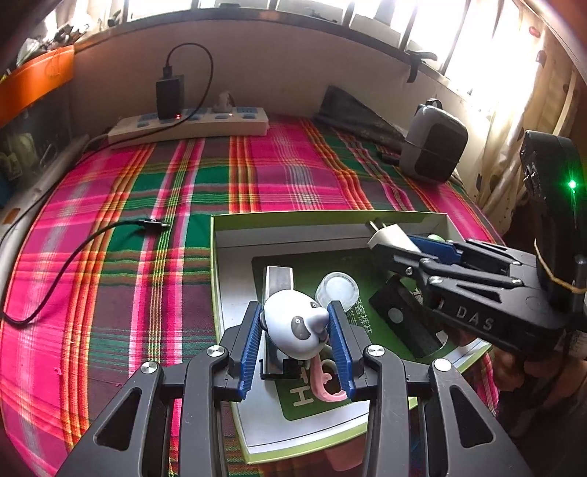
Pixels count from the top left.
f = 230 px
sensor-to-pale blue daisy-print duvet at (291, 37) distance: not in frame
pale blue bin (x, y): not in the image
